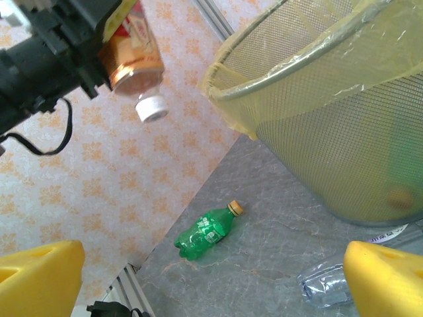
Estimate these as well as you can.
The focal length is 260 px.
gripper opening for the green bottle at x=206, y=232: 6.1 cm
3D distance between the held bottle at x=136, y=63 and the green bottle at x=206, y=232: 37.5 cm
which nearer the green bottle at x=206, y=232 vs the held bottle at x=136, y=63: the held bottle
max dimension of the green bottle at x=206, y=232: 16.6 cm
